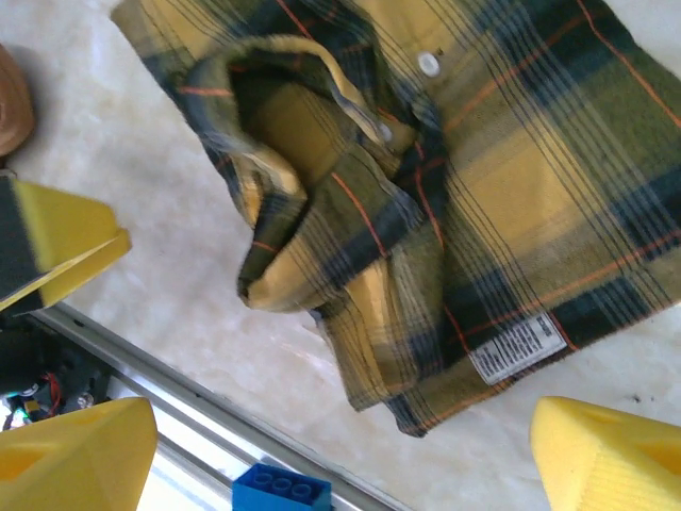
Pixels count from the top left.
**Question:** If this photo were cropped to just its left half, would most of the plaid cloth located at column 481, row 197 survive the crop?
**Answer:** no

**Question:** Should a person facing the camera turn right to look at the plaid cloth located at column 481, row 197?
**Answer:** no

